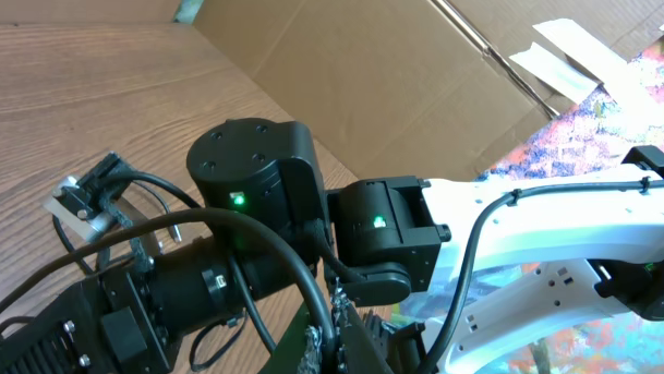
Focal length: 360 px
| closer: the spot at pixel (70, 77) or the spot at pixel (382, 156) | the spot at pixel (70, 77) |
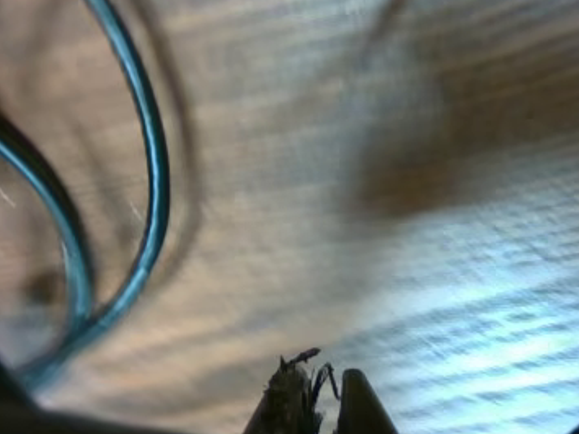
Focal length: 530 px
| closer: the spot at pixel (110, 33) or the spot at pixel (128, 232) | the spot at pixel (110, 33) |
